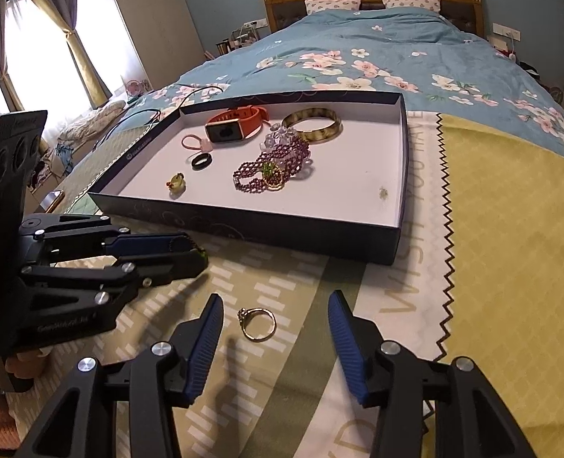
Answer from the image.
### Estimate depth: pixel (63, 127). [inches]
65.0 in

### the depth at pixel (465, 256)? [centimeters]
13.0 cm

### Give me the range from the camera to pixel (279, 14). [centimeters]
171.1 cm

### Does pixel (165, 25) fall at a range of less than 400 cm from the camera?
yes

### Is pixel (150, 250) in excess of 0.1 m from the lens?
yes

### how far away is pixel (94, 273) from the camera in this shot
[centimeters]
10.0 cm

